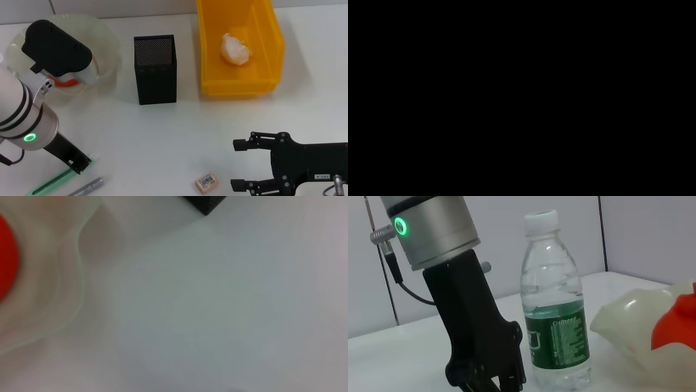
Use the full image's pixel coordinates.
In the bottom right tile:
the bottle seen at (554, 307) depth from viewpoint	48.8 cm
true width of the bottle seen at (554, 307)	5.8 cm
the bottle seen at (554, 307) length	17.6 cm
